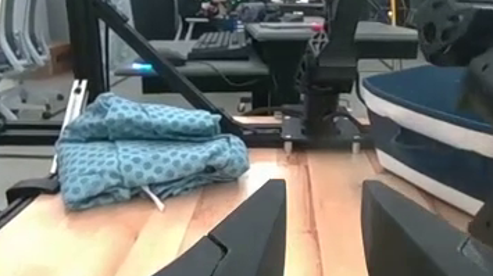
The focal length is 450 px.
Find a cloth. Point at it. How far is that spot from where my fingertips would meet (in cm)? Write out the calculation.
Where the fingertips would meet: at (332, 195), depth ≈ 10.9 cm
Cloth: at (136, 149), depth ≈ 56.2 cm
Forward = object depth - fingertip depth = 56.2 - 10.9 = 45.3 cm
Right of the fingertips ≈ -20.1 cm
Down from the fingertips ≈ 2.0 cm
Total distance = √(forward² + right² + down²) = √(45.3² + (-20.1)² + 2.0²) = 49.6 cm
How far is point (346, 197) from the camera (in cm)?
55.5
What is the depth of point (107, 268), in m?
0.408
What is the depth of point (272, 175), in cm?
61.7
